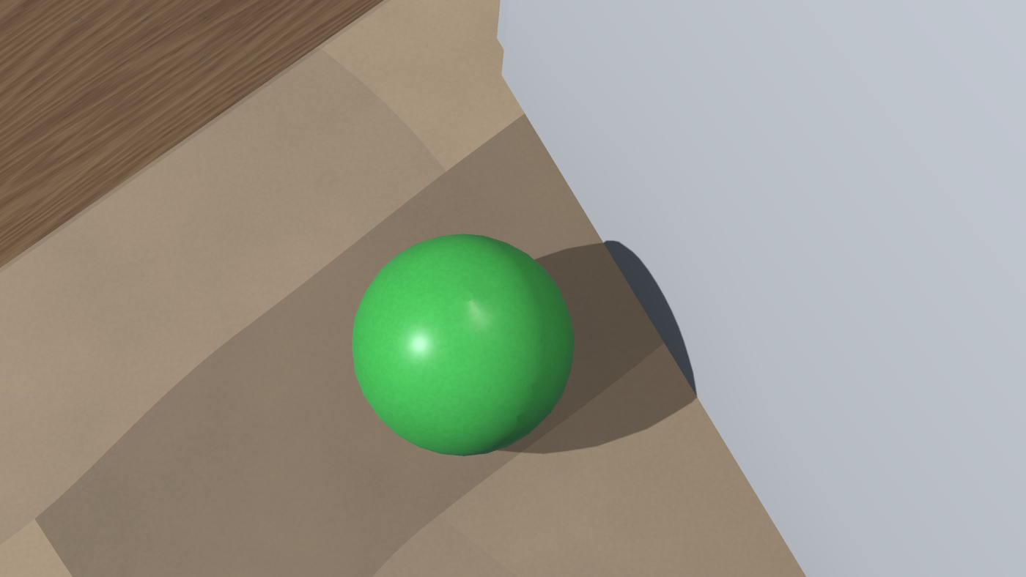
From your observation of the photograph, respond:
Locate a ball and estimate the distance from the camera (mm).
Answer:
(462, 344), 394 mm

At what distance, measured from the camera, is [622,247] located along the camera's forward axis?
1.445ft

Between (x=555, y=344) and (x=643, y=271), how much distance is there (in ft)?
0.13

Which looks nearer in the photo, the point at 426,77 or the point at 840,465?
the point at 840,465

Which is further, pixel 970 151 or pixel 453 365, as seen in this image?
pixel 453 365

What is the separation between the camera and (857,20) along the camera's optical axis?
303 mm

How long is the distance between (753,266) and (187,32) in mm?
876

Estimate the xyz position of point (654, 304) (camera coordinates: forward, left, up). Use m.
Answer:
(0.437, -0.029, -0.003)

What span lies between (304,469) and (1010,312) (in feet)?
0.56

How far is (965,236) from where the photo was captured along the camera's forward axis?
300 mm

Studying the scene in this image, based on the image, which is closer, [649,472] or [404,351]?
[404,351]

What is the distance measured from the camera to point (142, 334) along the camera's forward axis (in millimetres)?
436

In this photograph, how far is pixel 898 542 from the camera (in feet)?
1.21

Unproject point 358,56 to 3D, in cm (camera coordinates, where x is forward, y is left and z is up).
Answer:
(46.8, 3.4, 5.0)

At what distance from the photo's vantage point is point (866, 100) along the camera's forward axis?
1.019ft

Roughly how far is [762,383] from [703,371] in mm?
29

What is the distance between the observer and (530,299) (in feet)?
1.31

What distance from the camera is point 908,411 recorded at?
0.34 m
